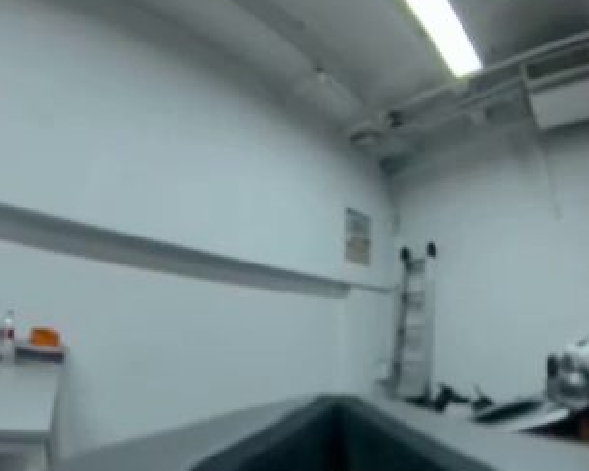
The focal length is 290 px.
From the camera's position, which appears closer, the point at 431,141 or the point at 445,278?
the point at 445,278

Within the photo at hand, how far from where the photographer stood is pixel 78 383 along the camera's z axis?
130.2 centimetres

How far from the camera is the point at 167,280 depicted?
1748 millimetres

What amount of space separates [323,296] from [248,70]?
6.780ft

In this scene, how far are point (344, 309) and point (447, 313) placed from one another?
1.080 metres

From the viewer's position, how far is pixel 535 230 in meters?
2.173

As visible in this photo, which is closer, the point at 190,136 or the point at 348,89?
the point at 190,136

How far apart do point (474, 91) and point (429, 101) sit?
461mm

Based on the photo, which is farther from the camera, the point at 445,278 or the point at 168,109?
the point at 445,278

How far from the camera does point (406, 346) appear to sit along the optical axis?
284.1 cm

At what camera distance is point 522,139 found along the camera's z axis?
241.7 centimetres

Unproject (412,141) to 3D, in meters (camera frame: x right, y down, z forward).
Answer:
(1.403, -1.159, 3.279)

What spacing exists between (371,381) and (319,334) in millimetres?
916

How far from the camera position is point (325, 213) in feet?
8.664

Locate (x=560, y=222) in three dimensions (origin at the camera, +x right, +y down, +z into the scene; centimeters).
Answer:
(239.8, -14.9, 200.9)

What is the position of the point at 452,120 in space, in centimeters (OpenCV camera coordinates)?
(184.1, -140.2, 304.2)

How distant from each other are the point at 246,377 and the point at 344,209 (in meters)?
1.768

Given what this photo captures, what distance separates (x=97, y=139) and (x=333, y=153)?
2052 mm

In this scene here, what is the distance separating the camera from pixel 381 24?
78.23 inches

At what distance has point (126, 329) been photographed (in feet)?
5.046

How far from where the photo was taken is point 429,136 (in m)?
3.266

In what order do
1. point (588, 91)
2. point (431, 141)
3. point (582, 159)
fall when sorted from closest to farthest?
point (588, 91)
point (582, 159)
point (431, 141)

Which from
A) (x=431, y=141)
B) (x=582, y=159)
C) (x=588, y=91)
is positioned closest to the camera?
(x=588, y=91)
